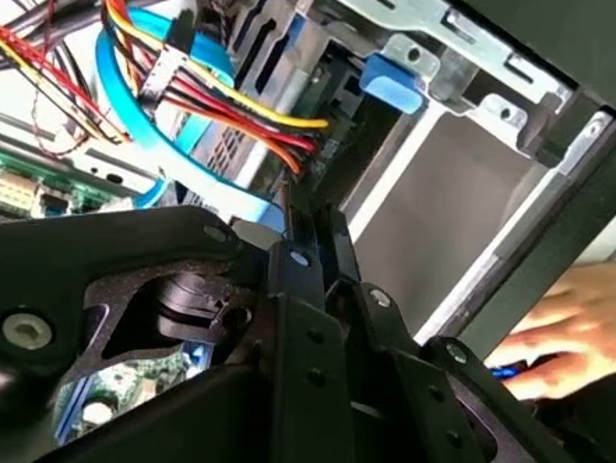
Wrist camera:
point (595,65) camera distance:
14.9 cm
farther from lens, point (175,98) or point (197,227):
point (175,98)
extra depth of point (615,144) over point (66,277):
8.6 cm
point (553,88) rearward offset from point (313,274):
3.5 cm
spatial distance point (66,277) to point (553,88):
13.4 cm
